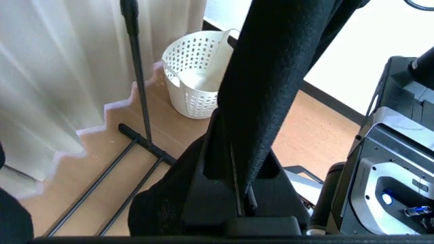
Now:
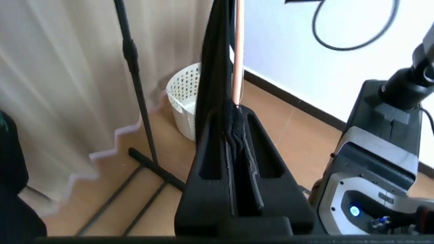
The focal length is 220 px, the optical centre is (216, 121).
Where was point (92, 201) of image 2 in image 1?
[81, 180]
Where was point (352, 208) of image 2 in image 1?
[384, 196]
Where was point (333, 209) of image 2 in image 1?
[368, 197]
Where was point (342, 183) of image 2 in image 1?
[374, 168]
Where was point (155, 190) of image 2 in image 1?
[148, 169]
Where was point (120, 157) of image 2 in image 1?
[109, 133]
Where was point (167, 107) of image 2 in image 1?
[160, 80]
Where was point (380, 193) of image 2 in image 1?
[413, 180]
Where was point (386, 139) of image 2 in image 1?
[417, 121]
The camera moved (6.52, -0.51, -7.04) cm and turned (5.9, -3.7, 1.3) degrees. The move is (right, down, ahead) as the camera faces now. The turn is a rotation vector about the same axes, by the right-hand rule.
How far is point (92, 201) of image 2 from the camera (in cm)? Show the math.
Match in image 1: (81, 180)
Lens distortion: small
Without the rotation = (81, 180) rotated by (-5.9, 3.7, -1.3) degrees = (97, 205)
Parallax in x = 97 - 92 = 5 px, too small to triangulate
Estimated depth: about 109.2 cm
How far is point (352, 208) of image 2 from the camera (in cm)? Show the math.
Match in image 1: (384, 196)
Lens distortion: small
Without the rotation = (384, 196) rotated by (-5.9, 3.7, -1.3) degrees = (418, 223)
Parallax in x = 418 - 352 = 66 px
Pixels from centre = 418 - 216 = 202 px
Depth = (focal length * move right - pixels from centre * move ahead) / parallax = (220 * 6.52 - 202 * (-7.04)) / 66 = (1434.4 - (-1422.08)) / 66 = 2856.48 / 66 = 43.3 cm
